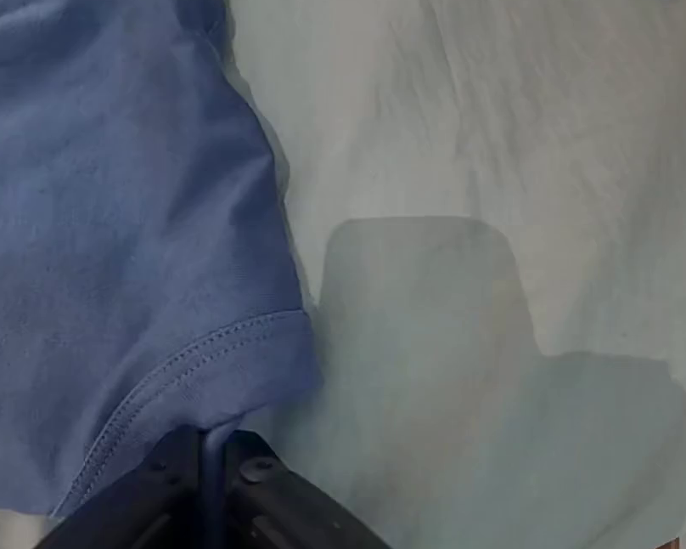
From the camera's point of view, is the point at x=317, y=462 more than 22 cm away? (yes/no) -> No
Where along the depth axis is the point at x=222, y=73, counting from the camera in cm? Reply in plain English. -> Roughly 13.5 cm from the viewpoint.
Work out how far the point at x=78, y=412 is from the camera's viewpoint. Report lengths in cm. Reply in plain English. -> 11.8 cm from the camera.
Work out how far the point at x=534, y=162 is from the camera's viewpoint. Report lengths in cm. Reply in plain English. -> That's 14.0 cm.
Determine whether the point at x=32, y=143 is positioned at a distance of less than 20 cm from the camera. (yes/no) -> Yes
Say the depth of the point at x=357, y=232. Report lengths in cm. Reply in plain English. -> 14.6 cm, roughly.
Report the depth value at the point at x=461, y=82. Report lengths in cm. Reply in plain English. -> Maybe 14.3 cm.
